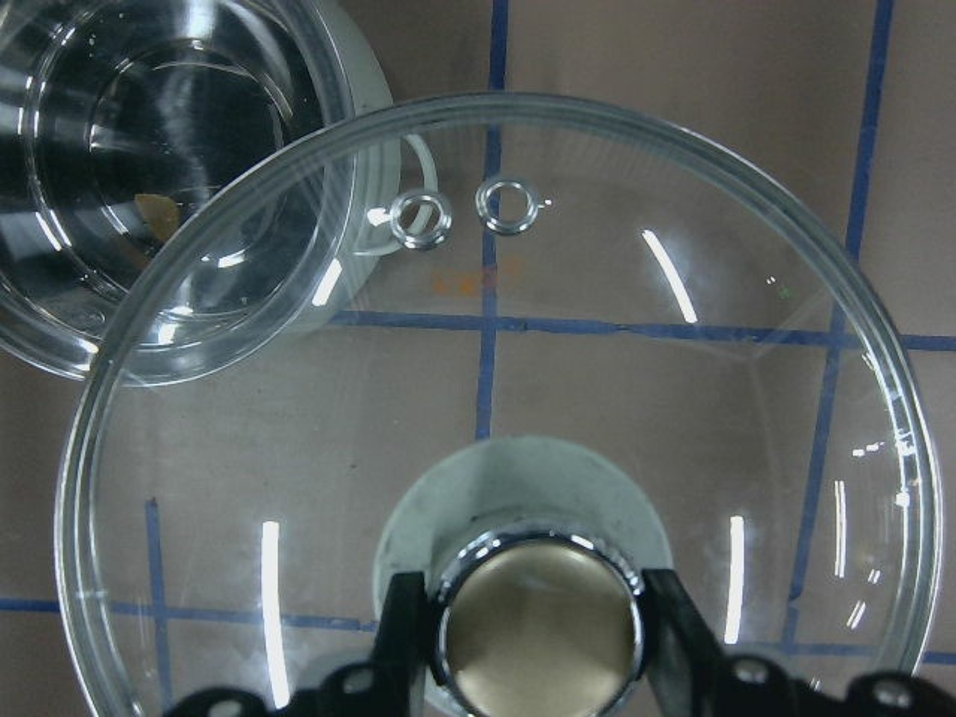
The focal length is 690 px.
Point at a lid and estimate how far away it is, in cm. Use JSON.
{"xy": [622, 299], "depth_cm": 45.7}
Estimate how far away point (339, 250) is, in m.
0.37
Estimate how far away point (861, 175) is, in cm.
44.5
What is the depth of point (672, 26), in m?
0.43
